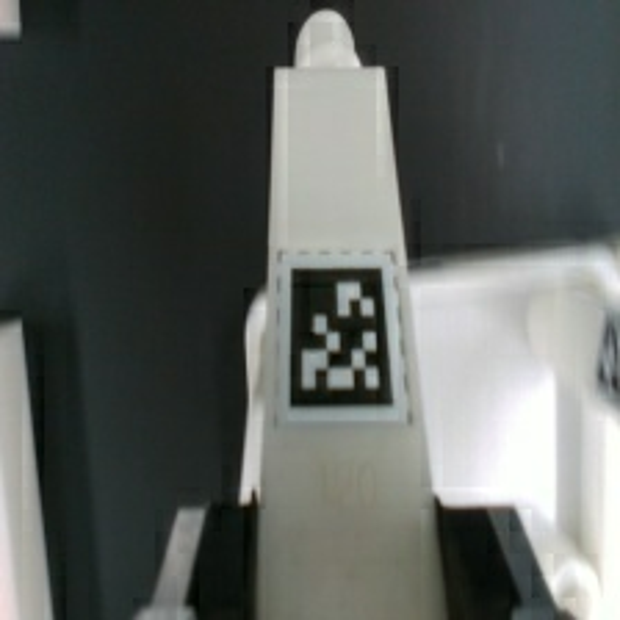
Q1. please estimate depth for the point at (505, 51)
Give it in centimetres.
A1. 26.1 centimetres.

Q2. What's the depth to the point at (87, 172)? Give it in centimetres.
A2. 25.9 centimetres.

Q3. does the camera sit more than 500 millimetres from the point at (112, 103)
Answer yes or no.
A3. No.

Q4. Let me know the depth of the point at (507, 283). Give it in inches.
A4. 10.6 inches.

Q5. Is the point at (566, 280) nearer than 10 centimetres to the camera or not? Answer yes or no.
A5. No.

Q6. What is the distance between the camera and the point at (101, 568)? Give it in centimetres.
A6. 27.6 centimetres.

